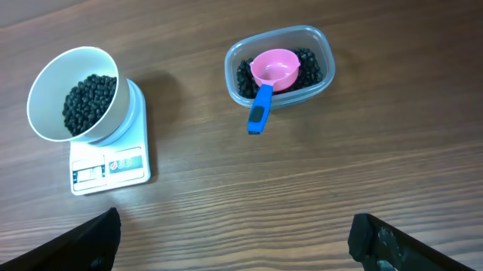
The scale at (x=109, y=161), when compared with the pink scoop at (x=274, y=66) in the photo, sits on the left.
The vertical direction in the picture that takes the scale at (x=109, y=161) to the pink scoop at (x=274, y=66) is up.
